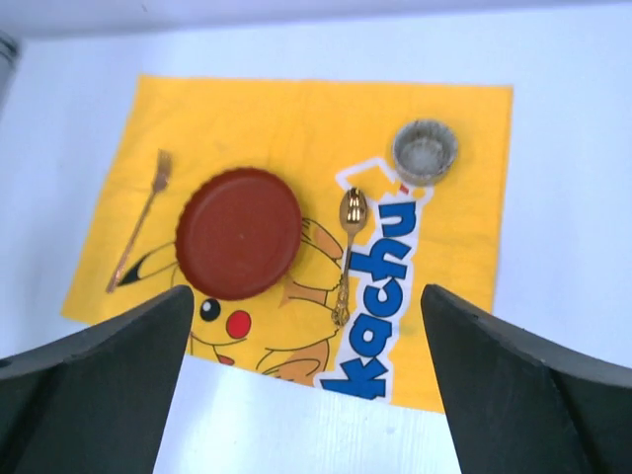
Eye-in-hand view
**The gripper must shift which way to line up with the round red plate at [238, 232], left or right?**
left

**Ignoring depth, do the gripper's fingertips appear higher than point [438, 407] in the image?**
yes

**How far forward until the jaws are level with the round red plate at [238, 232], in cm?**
roughly 24.8 centimeters

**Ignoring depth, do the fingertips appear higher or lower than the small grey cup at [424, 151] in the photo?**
lower

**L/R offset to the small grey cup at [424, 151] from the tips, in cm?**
right by 13.3 centimeters

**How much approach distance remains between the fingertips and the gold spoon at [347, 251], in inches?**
roughly 8.1 inches

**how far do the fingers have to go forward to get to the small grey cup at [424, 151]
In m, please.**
roughly 0.293 meters

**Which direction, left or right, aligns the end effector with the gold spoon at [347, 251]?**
right

